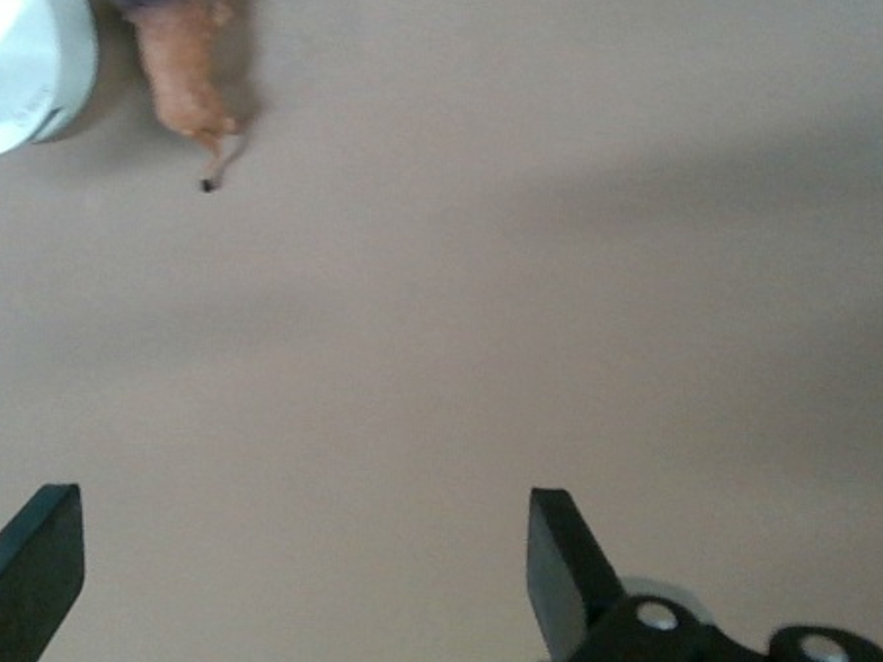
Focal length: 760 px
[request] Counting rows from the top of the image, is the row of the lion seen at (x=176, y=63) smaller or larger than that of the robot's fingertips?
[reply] The row number is smaller for the lion seen at (x=176, y=63).
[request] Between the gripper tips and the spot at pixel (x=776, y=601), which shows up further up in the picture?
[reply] In the picture, the gripper tips appear further up.
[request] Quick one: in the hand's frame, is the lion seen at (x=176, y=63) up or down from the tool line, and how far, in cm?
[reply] Go 12.8 cm up.
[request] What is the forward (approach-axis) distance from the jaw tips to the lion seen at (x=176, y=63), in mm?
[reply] Around 183 mm to go.
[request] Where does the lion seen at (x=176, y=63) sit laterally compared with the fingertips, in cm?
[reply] Just about 6.9 cm to the left.
